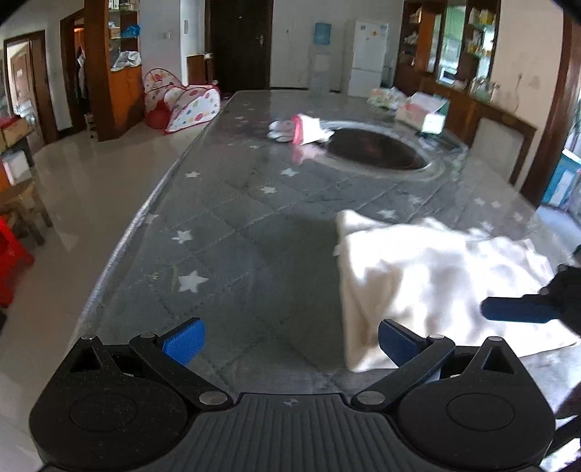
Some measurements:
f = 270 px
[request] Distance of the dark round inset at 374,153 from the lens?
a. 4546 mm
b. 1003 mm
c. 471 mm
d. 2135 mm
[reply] c. 471 mm
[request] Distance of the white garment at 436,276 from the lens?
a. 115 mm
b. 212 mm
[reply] b. 212 mm
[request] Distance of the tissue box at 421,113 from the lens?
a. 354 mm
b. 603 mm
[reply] b. 603 mm
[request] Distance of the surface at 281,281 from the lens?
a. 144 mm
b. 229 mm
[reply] b. 229 mm
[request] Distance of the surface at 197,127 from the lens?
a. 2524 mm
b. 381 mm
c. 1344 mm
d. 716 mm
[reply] a. 2524 mm
